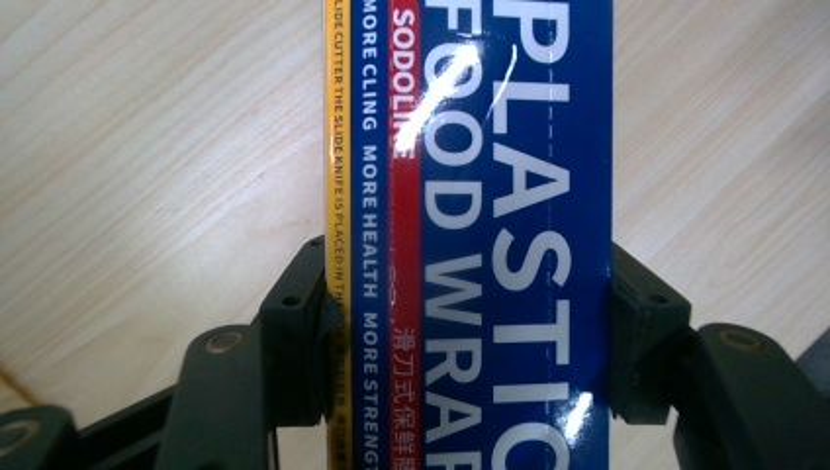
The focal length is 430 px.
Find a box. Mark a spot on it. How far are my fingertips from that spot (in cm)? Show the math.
Where the fingertips would meet: at (451, 263), depth ≈ 11.4 cm
Box: at (468, 81), depth ≈ 7.8 cm
Forward = object depth − fingertip depth = 7.8 − 11.4 = -3.6 cm
Right of the fingertips ≈ 0.0 cm
Down from the fingertips ≈ -3.6 cm
Straight-line distance = √(forward² + right² + down²) = √((-3.6)² + 0.0² + (-3.6)²) = 5.1 cm
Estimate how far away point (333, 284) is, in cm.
7.9
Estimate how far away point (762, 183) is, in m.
0.224
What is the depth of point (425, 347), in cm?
7.9
